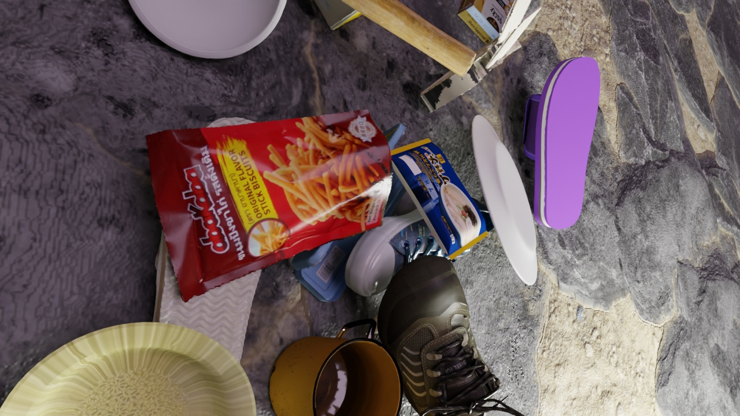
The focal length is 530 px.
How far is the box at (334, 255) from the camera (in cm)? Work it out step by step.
Opposite edges: (405, 128), (296, 278)
Actual size across the line of sight: about 20.8 cm
Apparent size = sqrt((405 - 296)^2 + (278 - 128)^2) = 185 px
Distance = focal length * actual size / apparent size = 530 * 20.8 / 185 = 59.6 cm
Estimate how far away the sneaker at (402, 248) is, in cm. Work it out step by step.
Opposite edges: (345, 282), (434, 236)
Actual size across the line of sight: about 11.8 cm
Apparent size = sqrt((434 - 345)^2 + (282 - 236)^2) = 100 px
Distance = focal length * actual size / apparent size = 530 * 11.8 / 100 = 62.5 cm
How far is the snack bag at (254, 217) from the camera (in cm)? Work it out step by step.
Opposite edges: (160, 220), (391, 158)
Actual size across the line of sight: about 21.5 cm
Apparent size = sqrt((391 - 160)^2 + (220 - 158)^2) = 239 px
Distance = focal length * actual size / apparent size = 530 * 21.5 / 239 = 47.7 cm
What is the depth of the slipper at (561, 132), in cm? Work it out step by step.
Opposite edges: (573, 57), (547, 227)
Actual size across the line of sight: about 27.8 cm
Apparent size = sqrt((573 - 547)^2 + (227 - 57)^2) = 172 px
Distance = focal length * actual size / apparent size = 530 * 27.8 / 172 = 85.7 cm
